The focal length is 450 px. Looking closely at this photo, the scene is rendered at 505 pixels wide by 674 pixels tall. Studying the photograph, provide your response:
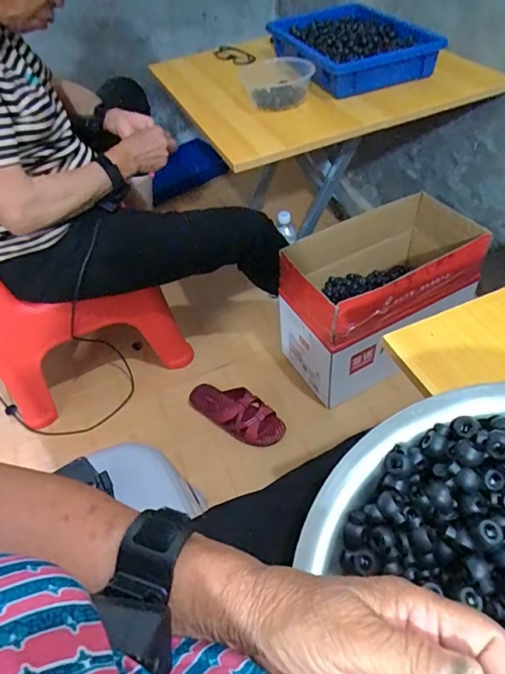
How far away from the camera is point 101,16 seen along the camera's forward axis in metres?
1.444

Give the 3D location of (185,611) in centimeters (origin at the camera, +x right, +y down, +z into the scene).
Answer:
(-3.7, 15.2, 25.1)

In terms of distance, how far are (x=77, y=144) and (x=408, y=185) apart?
914 mm

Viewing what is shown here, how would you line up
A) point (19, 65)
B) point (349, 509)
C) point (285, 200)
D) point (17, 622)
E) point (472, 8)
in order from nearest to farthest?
point (17, 622)
point (349, 509)
point (19, 65)
point (472, 8)
point (285, 200)

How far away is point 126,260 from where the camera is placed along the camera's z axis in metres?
0.862

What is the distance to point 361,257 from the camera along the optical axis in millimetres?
1061

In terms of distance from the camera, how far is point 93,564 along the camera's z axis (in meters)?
0.256

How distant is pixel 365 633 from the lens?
0.695 feet

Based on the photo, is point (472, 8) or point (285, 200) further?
point (285, 200)

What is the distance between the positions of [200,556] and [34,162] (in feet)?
2.418

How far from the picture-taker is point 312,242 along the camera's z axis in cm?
94.6

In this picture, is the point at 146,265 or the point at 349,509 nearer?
the point at 349,509

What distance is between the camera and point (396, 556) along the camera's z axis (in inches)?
11.62

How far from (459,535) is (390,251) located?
89.2 cm

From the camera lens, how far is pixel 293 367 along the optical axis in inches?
43.32

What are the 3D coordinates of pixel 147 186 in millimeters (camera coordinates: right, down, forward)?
(-297, -425, 1287)

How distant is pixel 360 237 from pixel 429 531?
0.802 m

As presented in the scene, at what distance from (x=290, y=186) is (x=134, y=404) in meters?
0.916

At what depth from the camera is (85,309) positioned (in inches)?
35.80

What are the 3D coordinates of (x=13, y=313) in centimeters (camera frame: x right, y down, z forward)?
(-45.9, -4.6, 87.2)

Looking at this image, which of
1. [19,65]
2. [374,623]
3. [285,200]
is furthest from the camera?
[285,200]

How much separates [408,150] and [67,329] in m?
1.010
